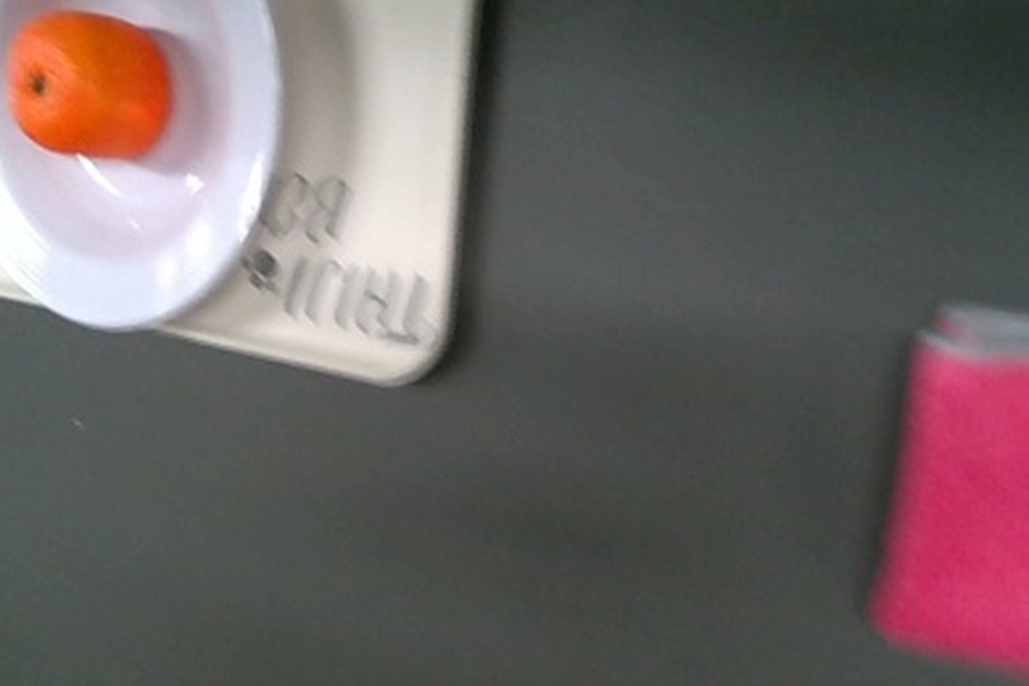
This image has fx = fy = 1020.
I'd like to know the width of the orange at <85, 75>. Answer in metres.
~0.071 metres
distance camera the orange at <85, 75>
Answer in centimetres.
~44.7 centimetres
